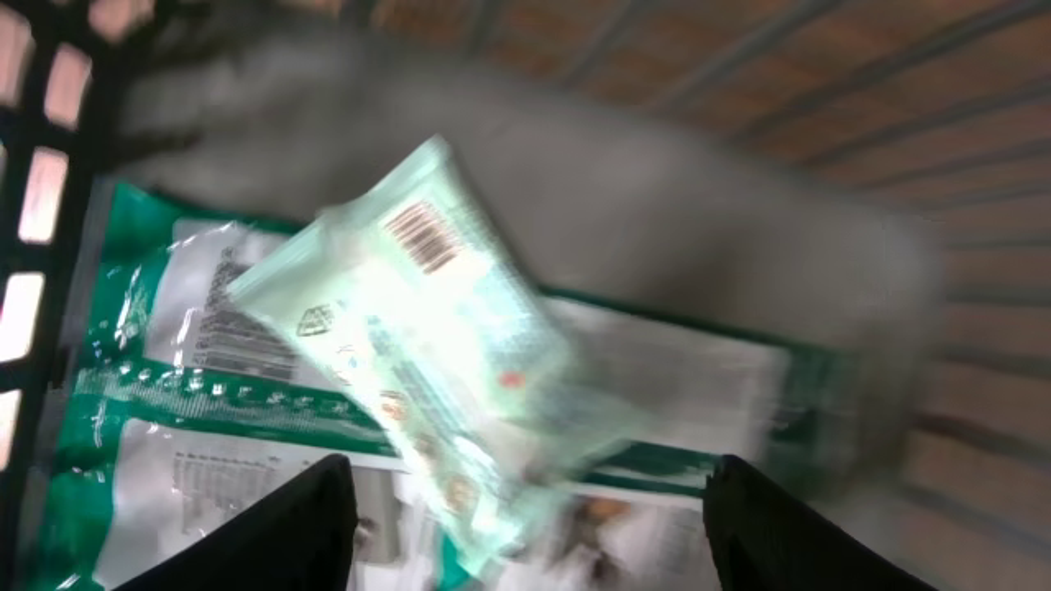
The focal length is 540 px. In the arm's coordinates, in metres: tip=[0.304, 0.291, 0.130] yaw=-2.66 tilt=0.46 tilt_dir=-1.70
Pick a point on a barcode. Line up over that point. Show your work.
Barcode: at (238, 347)
Going straight down, the gripper lands at: (453, 368)
Gap right in the image: about -0.069 m
Gap up in the image: about 0.009 m
Image right, in the arm's axes = (cos(yaw), sin(yaw)) = (cos(-2.66), sin(-2.66)) = (-0.886, -0.463)
Image up, in the arm's axes = (-sin(yaw), cos(yaw)) = (0.463, -0.886)
Move = gap right * image right + gap up * image up = -0.069 * (-0.886, -0.463) + 0.009 * (0.463, -0.886) = (0.065, 0.024) m
Target = tip + move = (0.304, 0.291) + (0.065, 0.024) = (0.369, 0.315) m
Distance to move = sqrt(0.065^2 + 0.024^2) = 0.069 m
Lined up to begin with (within 0.02 m)? 0.069 >= 0.02, so no
